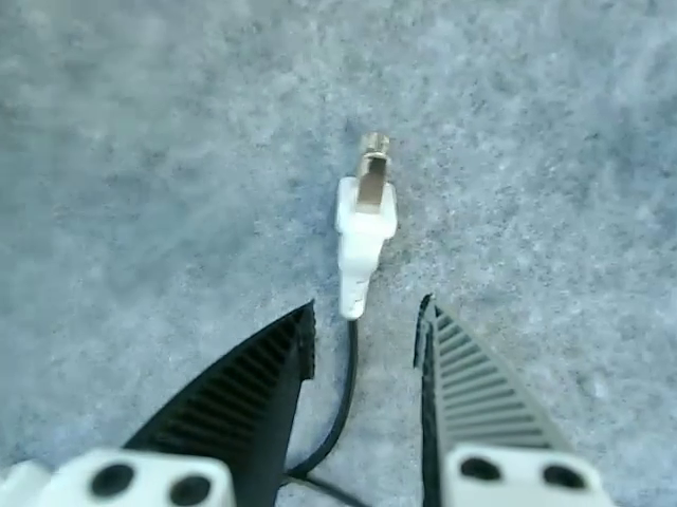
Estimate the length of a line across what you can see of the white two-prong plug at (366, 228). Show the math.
Actual size ≈ 4.9 cm
Edges: (366, 136), (366, 298)
Apparent size = 298 − 136 = 162 px
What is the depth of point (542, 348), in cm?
16.1
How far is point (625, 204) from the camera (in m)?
0.137
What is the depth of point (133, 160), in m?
0.135
